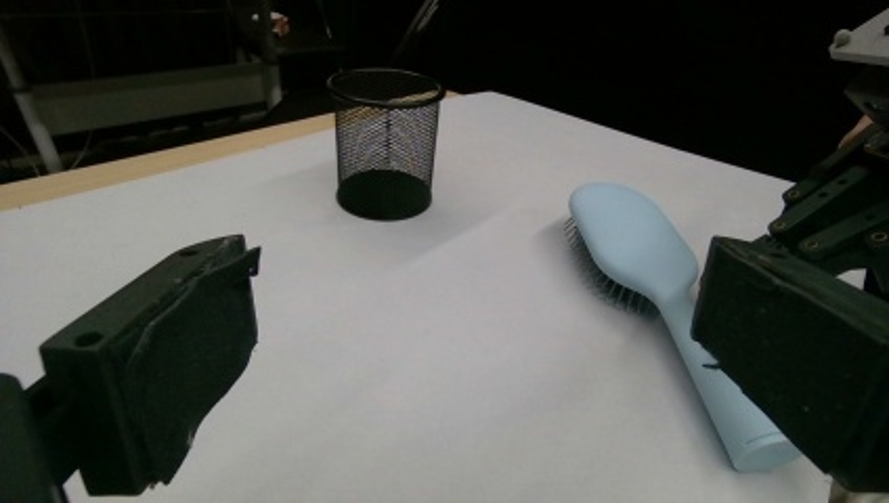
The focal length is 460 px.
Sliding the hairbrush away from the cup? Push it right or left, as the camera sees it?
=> Right
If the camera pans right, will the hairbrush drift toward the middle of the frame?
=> Yes
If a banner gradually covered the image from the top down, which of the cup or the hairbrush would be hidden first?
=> The cup
